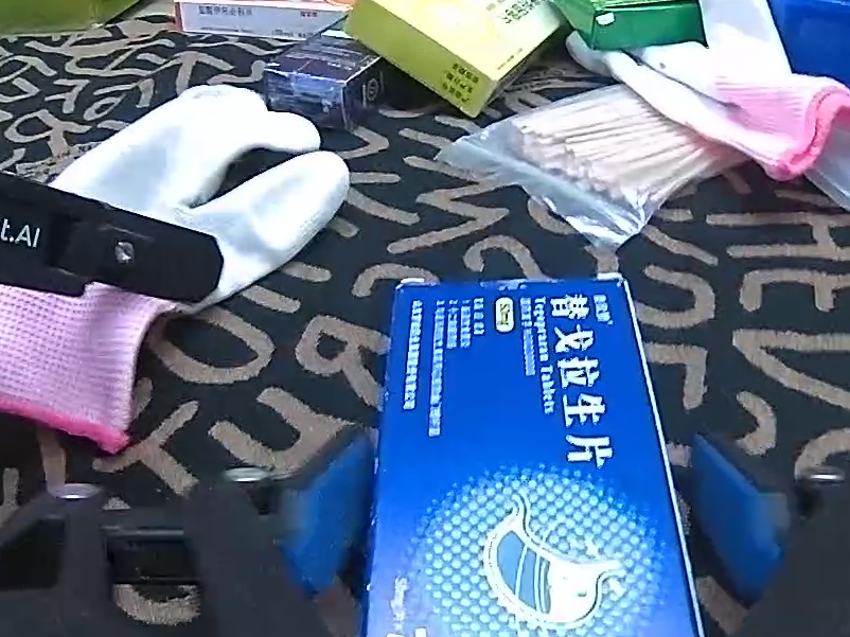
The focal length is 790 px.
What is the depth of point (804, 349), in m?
0.198
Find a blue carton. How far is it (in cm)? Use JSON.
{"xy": [525, 534], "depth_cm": 12.0}
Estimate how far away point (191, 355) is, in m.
0.196
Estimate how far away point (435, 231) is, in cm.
24.2
